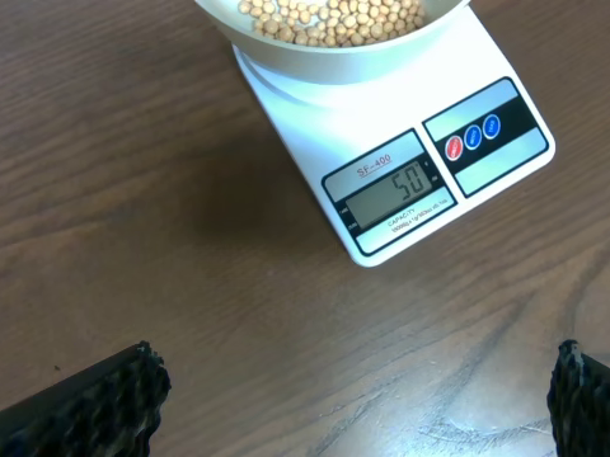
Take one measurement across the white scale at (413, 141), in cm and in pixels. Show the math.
Actual size ≈ 15.1 cm
Edge pixels: (297, 162), (496, 46)
Size in pixels = √((496 - 297)² + (162 - 46)²) = 230 px
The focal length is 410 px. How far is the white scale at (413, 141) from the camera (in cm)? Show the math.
Depth = focal length × actual size / size in pixels = 410 × 15.1 / 230 = 26.9 cm
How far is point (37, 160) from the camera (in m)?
0.26
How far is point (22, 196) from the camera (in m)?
0.26
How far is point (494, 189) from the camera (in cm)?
26.0
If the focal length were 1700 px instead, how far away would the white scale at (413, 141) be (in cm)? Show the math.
Depth = focal length × actual size / size in pixels = 1700 × 15.1 / 230 = 111.6 cm
